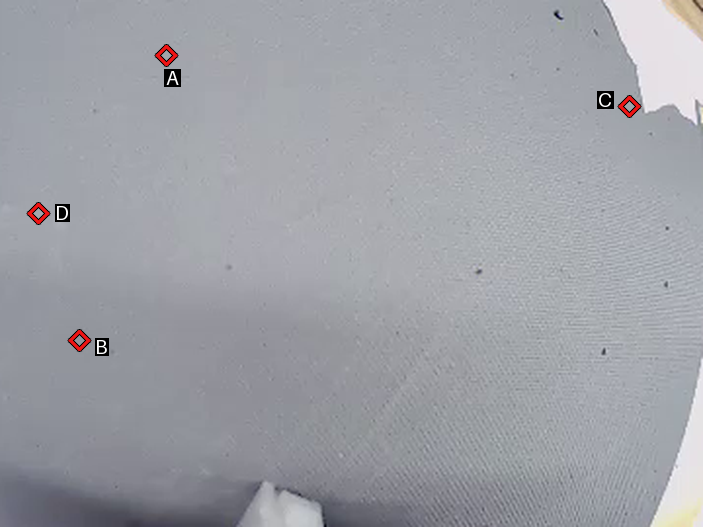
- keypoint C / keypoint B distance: 131 mm
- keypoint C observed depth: 107 mm
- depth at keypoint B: 89 mm
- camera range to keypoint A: 93 mm
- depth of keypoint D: 89 mm
